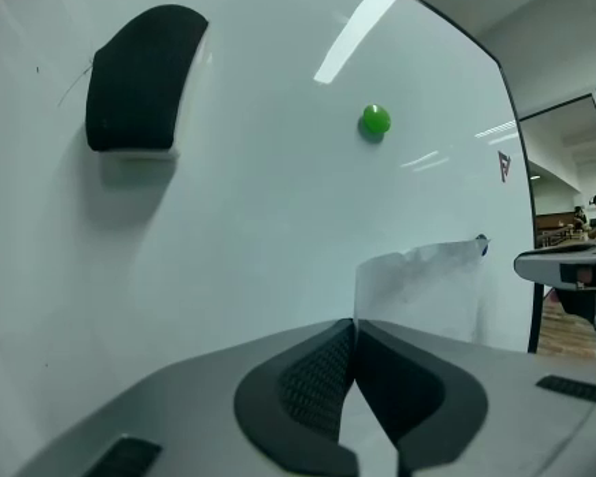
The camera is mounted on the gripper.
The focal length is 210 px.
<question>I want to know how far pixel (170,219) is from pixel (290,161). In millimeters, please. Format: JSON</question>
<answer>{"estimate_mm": 92}</answer>
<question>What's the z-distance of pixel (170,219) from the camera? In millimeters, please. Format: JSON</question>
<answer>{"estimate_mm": 134}</answer>
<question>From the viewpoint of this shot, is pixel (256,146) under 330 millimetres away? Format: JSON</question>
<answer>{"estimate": true}</answer>
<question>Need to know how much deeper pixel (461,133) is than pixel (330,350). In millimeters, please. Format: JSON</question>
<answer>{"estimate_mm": 113}</answer>
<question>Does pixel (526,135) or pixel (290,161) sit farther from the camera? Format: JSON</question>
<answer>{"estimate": "pixel (526,135)"}</answer>
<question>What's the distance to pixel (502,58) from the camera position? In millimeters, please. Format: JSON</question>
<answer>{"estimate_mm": 1070}</answer>
